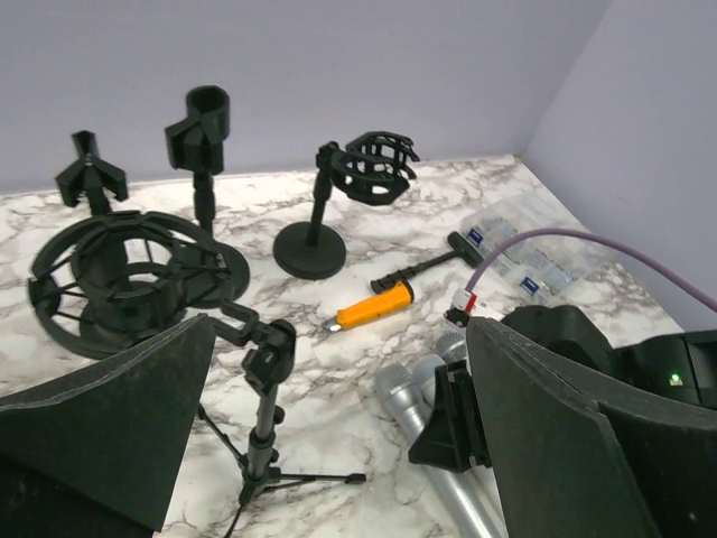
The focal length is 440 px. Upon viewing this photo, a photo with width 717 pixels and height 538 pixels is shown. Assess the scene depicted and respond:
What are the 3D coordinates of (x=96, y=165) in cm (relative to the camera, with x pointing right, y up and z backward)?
(-22.3, 9.2, -36.6)

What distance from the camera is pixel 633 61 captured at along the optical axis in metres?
0.780

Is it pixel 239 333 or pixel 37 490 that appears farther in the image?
pixel 239 333

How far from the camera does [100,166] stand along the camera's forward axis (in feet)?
1.202

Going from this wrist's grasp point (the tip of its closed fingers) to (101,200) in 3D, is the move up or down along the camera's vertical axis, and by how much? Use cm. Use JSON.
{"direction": "up", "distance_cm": 8.3}

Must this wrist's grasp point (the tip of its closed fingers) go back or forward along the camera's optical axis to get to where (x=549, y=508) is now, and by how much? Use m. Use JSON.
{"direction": "back", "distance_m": 0.061}

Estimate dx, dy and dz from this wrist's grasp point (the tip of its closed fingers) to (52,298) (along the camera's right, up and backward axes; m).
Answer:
(-0.147, 0.007, -0.066)

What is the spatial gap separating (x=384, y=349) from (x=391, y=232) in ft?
0.754

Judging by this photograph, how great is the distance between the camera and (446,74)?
77.5 cm

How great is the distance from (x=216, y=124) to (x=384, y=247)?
1.144 ft

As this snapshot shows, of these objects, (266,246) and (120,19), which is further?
(266,246)

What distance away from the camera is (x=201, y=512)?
1.357 feet

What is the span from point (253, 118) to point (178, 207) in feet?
0.599

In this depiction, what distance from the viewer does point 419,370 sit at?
0.521m

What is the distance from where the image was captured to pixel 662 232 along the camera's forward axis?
78.2 centimetres

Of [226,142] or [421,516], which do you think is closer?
[421,516]

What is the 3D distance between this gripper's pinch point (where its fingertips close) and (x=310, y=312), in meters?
0.452

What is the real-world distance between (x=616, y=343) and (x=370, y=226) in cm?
43.4

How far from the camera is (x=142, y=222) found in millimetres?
249

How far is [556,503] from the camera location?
0.085 meters

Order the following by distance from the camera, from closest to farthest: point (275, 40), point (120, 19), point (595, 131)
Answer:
1. point (120, 19)
2. point (275, 40)
3. point (595, 131)

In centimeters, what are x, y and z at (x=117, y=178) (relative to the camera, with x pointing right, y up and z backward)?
(-20.4, 8.0, -36.4)

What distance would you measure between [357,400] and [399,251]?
0.894ft

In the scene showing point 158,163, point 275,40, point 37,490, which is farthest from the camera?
point 158,163

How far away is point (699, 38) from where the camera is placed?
2.258 feet

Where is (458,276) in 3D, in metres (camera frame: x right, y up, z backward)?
(0.156, -0.003, -0.705)

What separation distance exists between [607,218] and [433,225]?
1.247 ft
